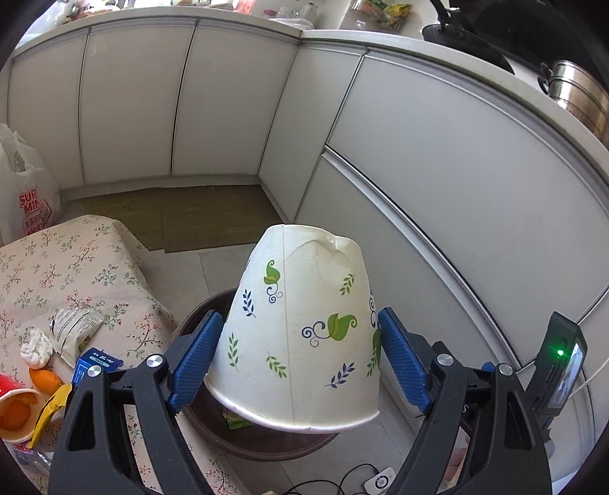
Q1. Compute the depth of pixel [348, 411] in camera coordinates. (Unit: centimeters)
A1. 8.0 centimeters.

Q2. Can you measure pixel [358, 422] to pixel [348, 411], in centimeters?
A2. 0.9 centimeters.

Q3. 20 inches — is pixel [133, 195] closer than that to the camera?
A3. No.

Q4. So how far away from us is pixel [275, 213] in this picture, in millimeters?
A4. 1009 millimeters.

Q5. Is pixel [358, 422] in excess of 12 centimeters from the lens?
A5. No.

